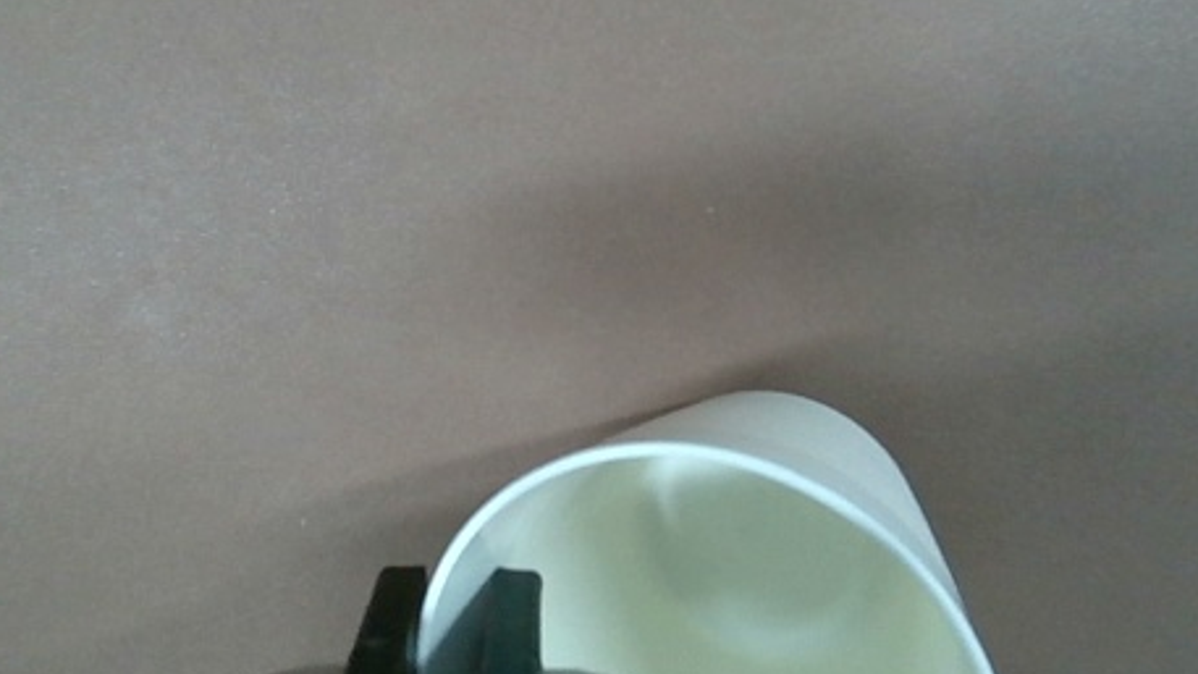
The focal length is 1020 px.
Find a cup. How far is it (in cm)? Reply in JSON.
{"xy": [735, 557], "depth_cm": 20.6}
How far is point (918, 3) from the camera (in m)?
0.20
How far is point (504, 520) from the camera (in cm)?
15.9
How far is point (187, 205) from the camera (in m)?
0.21
